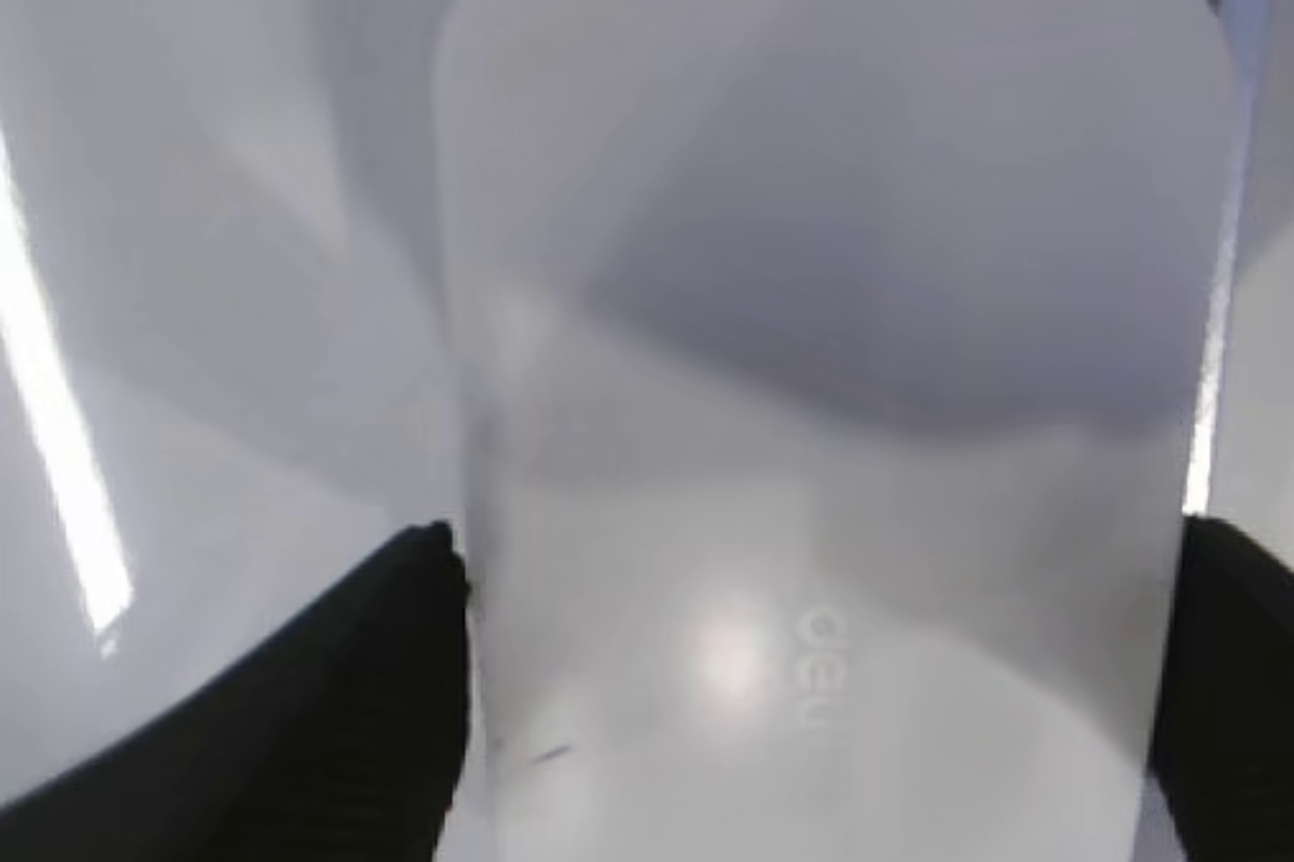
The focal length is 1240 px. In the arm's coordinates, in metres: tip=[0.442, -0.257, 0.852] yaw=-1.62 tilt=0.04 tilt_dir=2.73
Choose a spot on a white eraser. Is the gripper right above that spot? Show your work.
White eraser: pixel (824, 413)
Where the gripper would land: (804, 599)
Gap right in the picture ≈ 0.002 m
Gap up in the picture ≈ 0.027 m
Picture right, in the arm's axes = (cos(yaw), sin(yaw)) = (cos(-1.62), sin(-1.62)) = (-0.049, -0.999)
Picture up, in the arm's axes = (-sin(yaw), cos(yaw)) = (0.999, -0.049)
Move = gap right × picture right + gap up × picture up = 0.002 × (-0.049, -0.999) + 0.027 × (0.999, -0.049) = (0.027, -0.003) m
Target = tip + move = (0.442, -0.257) + (0.027, -0.003) = (0.469, -0.260) m
Length of the move = √(0.027² + (-0.003)²) = 0.027 m
Lined up (within 0.02 m)? 0.027 ≥ 0.02, so no
